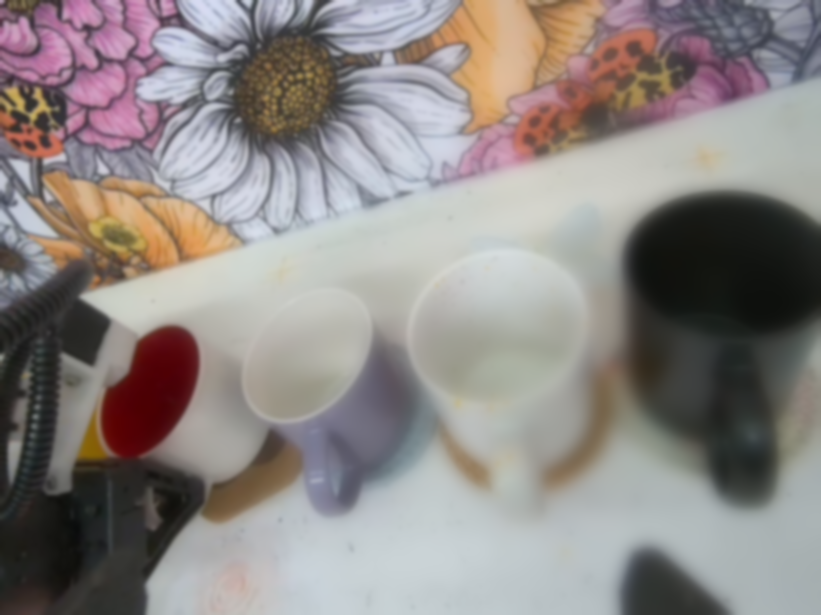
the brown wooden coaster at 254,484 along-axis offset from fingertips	0.205 meters
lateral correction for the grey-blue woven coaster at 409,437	right: 0.021 meters
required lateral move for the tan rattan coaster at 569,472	right
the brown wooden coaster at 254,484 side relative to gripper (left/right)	left
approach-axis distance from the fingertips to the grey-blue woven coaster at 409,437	0.199 meters
